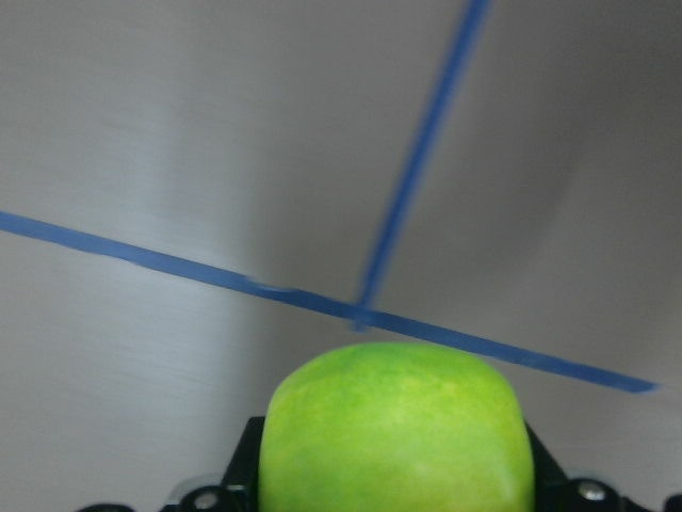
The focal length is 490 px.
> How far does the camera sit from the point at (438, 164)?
about 24.6 centimetres
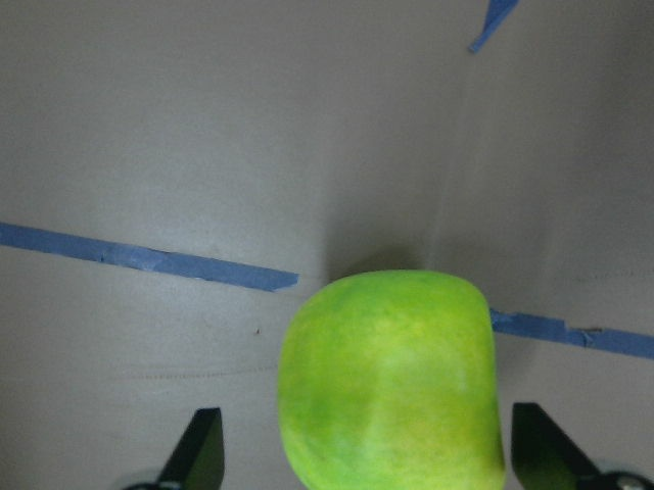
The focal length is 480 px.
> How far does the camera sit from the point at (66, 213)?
about 19.8 centimetres
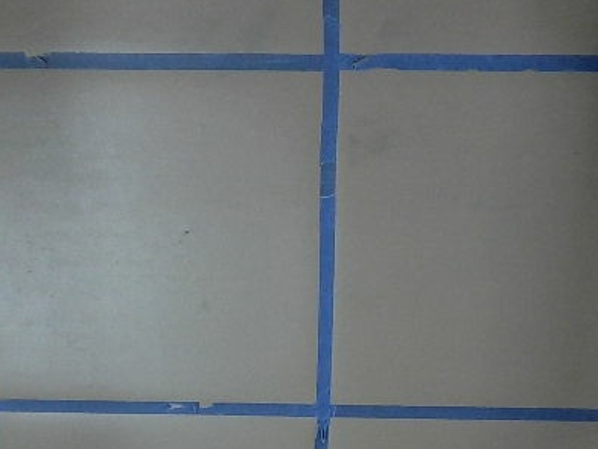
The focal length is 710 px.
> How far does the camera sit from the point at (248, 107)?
about 44.7 centimetres
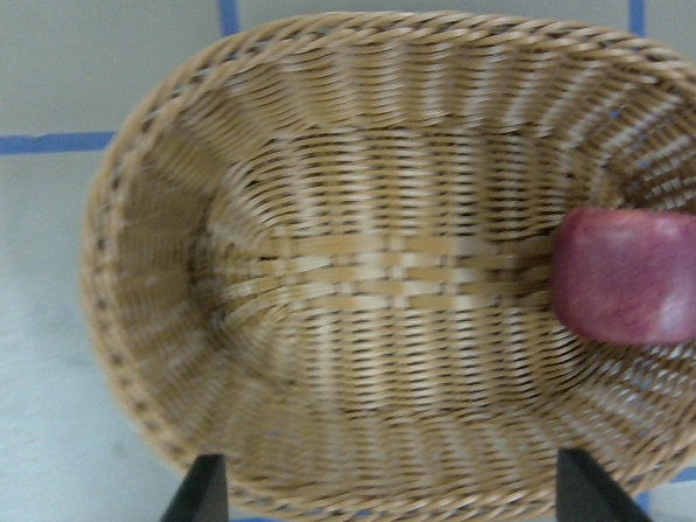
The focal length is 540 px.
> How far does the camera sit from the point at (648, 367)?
about 32.1 centimetres
